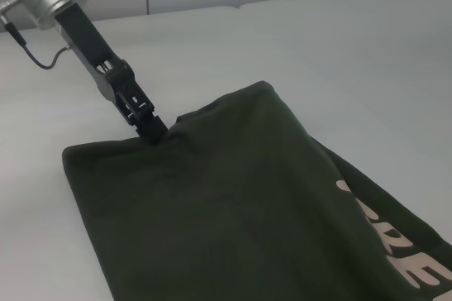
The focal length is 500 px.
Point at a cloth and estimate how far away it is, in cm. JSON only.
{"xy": [235, 221], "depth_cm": 44.0}
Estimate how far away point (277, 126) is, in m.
0.56
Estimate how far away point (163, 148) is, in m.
0.53
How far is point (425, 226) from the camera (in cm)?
43.4
